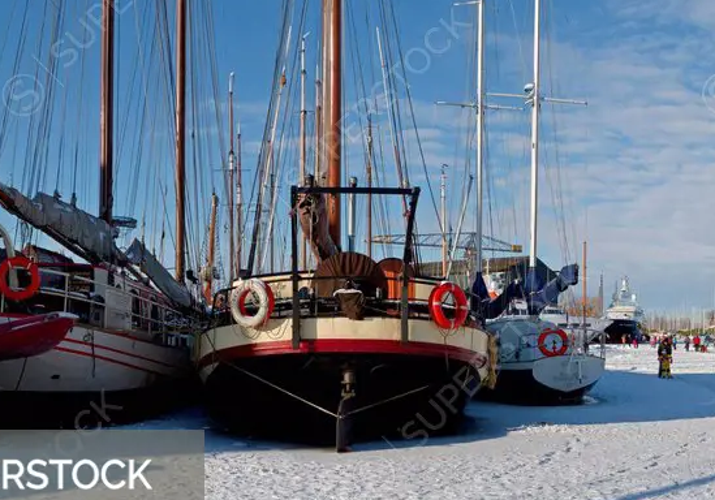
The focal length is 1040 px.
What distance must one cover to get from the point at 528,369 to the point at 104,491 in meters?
14.8

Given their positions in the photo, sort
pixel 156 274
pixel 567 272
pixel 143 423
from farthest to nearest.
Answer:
pixel 567 272, pixel 156 274, pixel 143 423

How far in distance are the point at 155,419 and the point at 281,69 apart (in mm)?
10348

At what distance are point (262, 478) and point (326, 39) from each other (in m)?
10.6

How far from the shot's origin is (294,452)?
51.8ft

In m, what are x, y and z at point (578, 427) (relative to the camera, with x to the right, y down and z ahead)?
(4.11, 3.30, 19.28)

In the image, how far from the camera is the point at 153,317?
21.8 meters

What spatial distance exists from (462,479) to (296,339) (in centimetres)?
389

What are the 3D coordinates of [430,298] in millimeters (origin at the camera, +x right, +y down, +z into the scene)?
(1182, 784, 16826)

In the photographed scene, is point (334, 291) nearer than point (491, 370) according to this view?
Yes

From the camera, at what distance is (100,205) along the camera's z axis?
23215 millimetres

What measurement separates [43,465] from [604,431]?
384 inches

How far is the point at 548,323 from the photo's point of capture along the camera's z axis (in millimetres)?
26188

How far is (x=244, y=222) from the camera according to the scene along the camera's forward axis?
44951 mm

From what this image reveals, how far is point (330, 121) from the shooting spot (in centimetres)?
2038

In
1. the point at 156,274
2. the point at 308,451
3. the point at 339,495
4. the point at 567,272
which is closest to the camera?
the point at 339,495

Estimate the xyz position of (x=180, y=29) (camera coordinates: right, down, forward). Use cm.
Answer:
(-505, -634, 3021)

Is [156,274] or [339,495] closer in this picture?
[339,495]

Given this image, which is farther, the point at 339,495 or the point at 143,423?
the point at 143,423

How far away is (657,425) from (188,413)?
968 centimetres

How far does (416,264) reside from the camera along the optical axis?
23.0 m

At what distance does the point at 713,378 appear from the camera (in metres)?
38.9

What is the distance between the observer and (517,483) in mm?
12627
